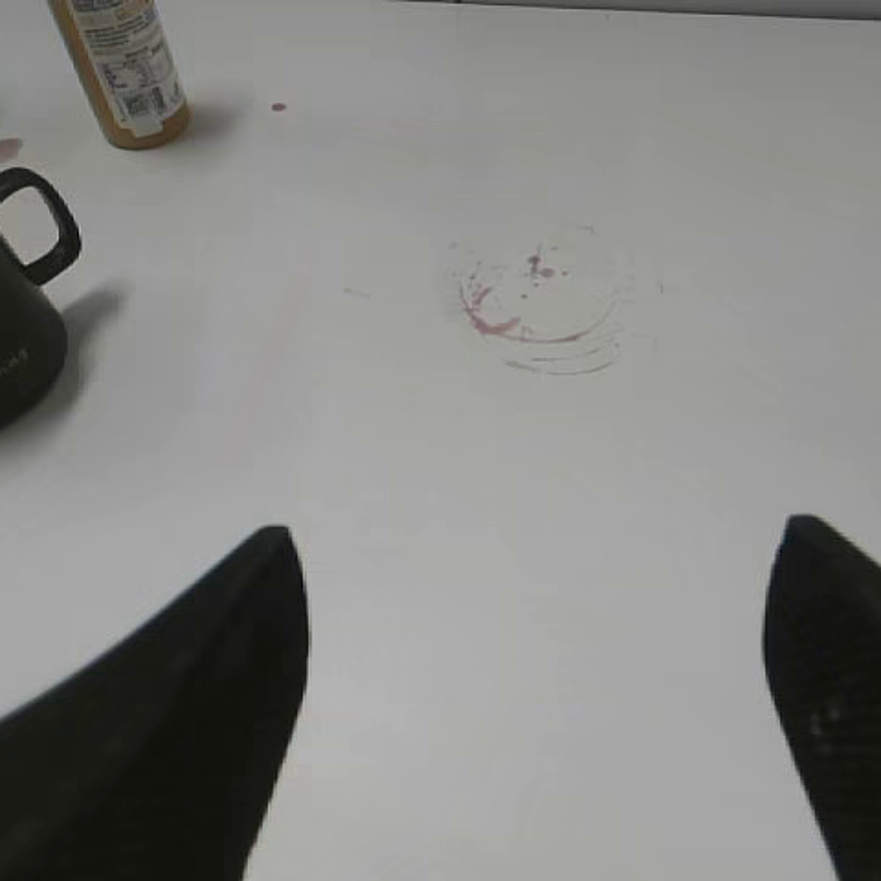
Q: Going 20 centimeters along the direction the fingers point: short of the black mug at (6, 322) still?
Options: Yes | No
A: Yes
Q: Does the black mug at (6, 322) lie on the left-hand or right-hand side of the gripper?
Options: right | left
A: left
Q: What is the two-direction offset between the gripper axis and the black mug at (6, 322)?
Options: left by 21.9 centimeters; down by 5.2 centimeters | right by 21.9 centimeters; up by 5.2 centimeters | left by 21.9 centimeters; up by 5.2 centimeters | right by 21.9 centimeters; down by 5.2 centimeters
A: left by 21.9 centimeters; down by 5.2 centimeters
